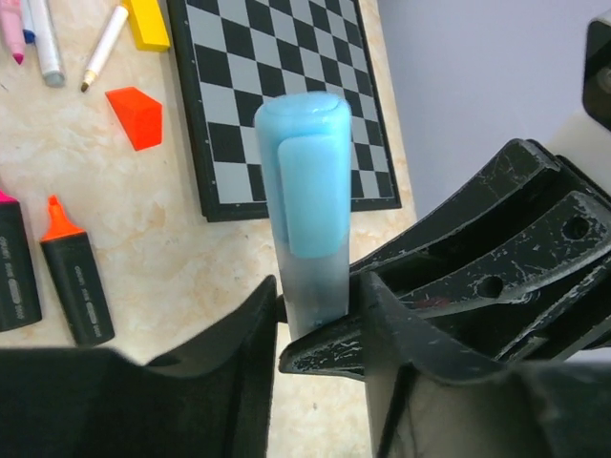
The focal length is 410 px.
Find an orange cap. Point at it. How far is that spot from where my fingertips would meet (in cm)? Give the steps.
Where the fingertips would meet: pixel (321, 282), depth ≈ 14.9 cm
Orange cap: pixel (63, 228), depth ≈ 25.9 cm
Ahead = object depth − fingertip depth = 25.9 − 14.9 = 11.0 cm
Right of the fingertips ≈ -16.4 cm
Down from the fingertips ≈ -2.0 cm
Straight-line distance = √(ahead² + right² + down²) = √(11.0² + (-16.4)² + (-2.0)²) = 19.8 cm
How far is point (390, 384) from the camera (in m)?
0.086
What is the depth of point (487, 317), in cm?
16.1
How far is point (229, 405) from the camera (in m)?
0.071
